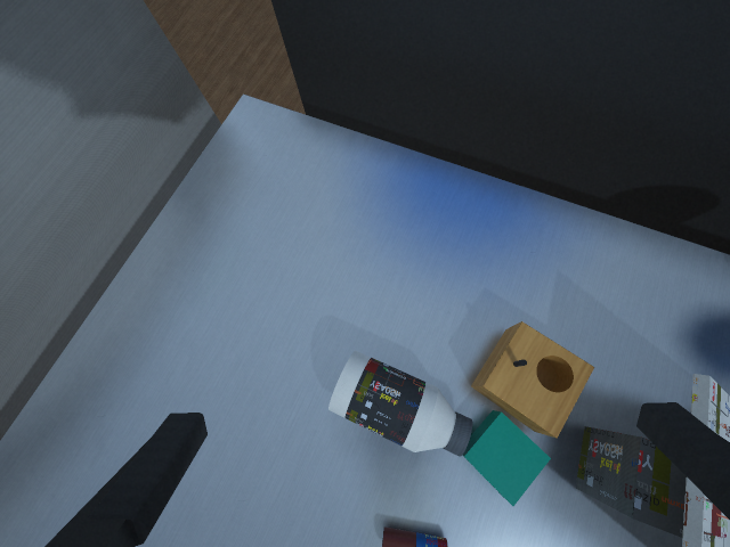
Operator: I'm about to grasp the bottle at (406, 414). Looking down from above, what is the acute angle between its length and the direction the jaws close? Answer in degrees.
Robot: 25°
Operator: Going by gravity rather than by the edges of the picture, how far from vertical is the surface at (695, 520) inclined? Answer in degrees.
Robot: 40°
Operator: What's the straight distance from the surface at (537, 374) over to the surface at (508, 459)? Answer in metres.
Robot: 0.08m
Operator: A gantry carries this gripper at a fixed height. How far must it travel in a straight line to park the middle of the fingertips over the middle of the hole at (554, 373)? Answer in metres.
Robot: 0.13m
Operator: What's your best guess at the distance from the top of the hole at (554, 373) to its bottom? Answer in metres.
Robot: 0.03m
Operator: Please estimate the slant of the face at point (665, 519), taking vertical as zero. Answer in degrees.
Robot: 90°
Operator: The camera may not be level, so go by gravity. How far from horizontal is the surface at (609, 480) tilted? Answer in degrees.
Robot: 90°
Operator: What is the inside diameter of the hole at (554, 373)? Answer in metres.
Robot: 0.03m
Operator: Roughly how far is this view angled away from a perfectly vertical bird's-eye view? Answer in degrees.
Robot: 19°
